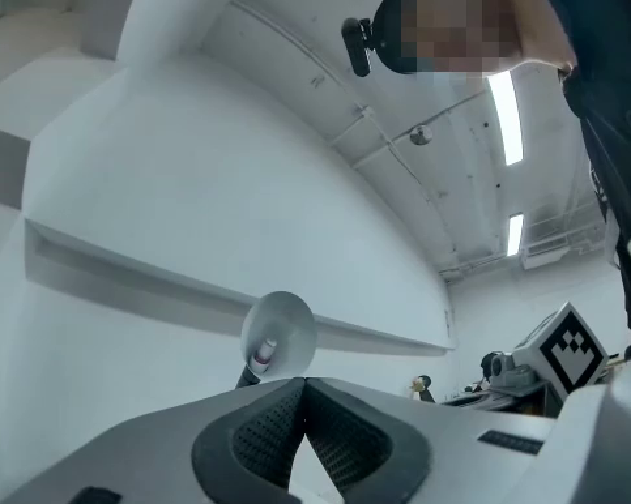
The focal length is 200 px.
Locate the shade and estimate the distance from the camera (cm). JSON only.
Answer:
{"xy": [277, 330], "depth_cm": 34.6}

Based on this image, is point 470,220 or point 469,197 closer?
point 469,197

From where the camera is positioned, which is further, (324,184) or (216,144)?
(324,184)

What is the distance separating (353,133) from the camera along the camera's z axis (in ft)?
5.64

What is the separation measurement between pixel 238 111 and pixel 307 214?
2.615 ft

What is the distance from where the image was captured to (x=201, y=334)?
25.85 inches

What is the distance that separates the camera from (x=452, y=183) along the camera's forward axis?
227.6cm

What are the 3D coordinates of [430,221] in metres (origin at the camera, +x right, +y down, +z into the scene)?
(1.608, -0.462, 2.598)

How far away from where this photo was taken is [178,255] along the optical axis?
1.891 ft

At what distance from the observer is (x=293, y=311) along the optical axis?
34.8cm

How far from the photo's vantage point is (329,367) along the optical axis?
1.06 meters

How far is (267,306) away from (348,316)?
2.899 feet

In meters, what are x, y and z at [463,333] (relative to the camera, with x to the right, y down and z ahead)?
(3.157, 1.618, 3.420)

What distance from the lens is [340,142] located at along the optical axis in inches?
71.36

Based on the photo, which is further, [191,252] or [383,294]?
[383,294]

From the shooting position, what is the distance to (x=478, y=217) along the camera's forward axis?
264.4cm

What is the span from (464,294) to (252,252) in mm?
4713

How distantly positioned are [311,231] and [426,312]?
2102mm
